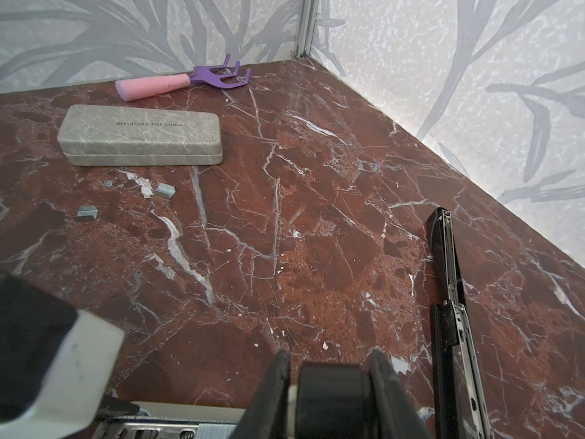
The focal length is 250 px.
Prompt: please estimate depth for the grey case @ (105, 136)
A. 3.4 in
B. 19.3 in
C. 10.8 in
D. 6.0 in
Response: C

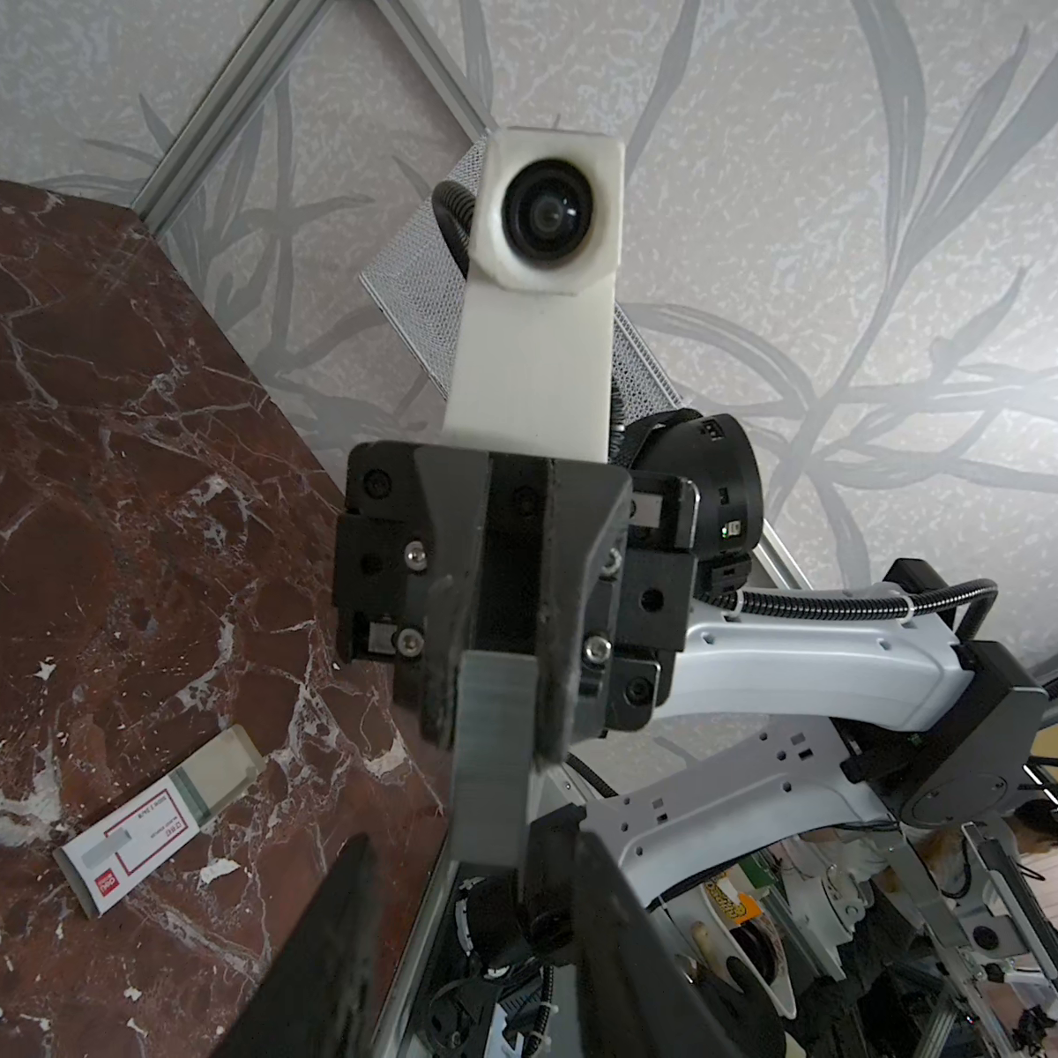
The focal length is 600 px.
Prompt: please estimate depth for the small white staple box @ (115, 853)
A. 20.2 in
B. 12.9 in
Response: B

